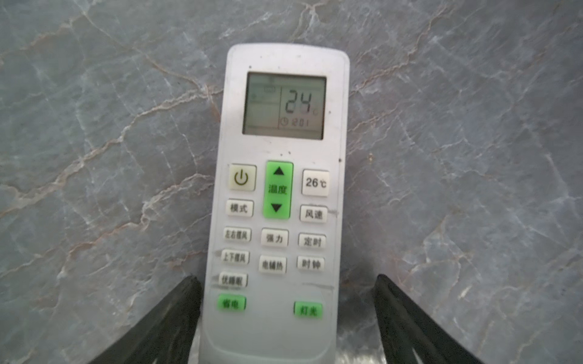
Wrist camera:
sideways offset of the remote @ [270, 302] from fingertips	Left 0.5 cm.
